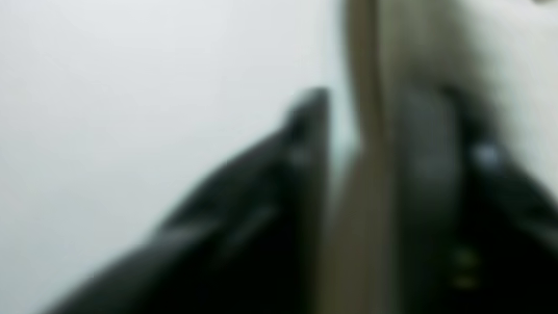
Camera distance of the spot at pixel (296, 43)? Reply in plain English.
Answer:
From where the picture was taken, the spot at pixel (296, 43) is about 4.5in away.
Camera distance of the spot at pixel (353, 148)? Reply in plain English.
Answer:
From where the picture was taken, the spot at pixel (353, 148) is about 4.6in away.
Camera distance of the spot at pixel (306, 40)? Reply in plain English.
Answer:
From where the picture was taken, the spot at pixel (306, 40) is about 4.6in away.
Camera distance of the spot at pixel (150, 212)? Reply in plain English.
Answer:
From where the picture was taken, the spot at pixel (150, 212) is about 4.1in away.
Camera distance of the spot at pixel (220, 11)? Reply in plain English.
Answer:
From where the picture was taken, the spot at pixel (220, 11) is about 4.4in away.
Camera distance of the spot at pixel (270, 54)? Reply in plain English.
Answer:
From where the picture was taken, the spot at pixel (270, 54) is about 4.5in away.
